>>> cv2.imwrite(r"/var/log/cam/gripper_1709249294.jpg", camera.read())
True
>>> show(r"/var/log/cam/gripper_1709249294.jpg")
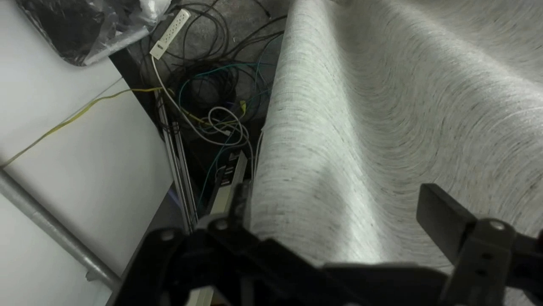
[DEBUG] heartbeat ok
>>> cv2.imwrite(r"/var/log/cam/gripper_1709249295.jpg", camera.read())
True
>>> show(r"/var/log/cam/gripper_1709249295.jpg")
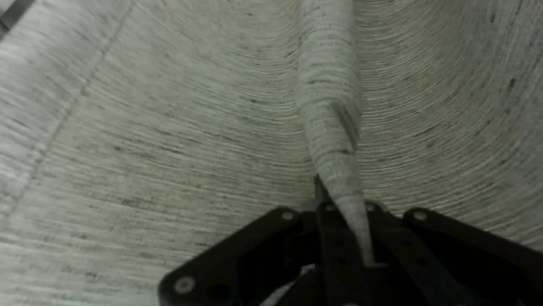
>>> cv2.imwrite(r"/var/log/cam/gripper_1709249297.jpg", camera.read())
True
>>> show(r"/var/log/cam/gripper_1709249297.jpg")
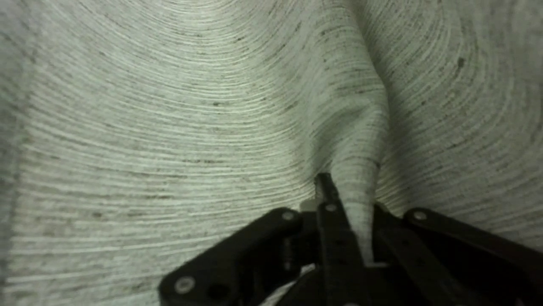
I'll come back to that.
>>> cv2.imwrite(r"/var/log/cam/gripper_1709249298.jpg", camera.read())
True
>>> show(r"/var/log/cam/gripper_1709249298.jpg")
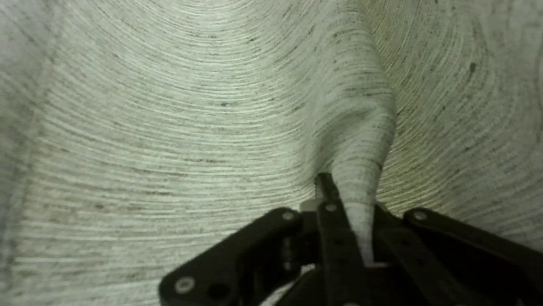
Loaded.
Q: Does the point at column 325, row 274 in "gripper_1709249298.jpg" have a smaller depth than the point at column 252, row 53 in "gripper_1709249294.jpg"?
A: yes
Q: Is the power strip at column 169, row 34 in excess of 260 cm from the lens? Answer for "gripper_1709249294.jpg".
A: no
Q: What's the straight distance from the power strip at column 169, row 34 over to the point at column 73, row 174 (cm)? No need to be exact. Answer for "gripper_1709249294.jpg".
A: roughly 78 cm
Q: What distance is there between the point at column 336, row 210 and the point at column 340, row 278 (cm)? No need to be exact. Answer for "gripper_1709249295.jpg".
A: roughly 5 cm
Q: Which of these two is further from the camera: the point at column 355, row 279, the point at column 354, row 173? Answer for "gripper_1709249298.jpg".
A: the point at column 354, row 173
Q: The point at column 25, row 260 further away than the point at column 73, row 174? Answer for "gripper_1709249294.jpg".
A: no
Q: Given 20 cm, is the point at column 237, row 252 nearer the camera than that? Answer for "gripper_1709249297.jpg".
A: yes
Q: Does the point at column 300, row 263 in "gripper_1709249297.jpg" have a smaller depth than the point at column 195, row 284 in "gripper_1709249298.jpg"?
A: no
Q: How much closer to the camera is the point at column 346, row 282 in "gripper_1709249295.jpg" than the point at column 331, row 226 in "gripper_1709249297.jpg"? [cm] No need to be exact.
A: 3 cm
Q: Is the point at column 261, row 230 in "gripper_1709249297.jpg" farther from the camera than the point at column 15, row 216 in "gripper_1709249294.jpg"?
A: no
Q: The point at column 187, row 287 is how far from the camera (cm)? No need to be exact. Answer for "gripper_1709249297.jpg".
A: roughly 8 cm
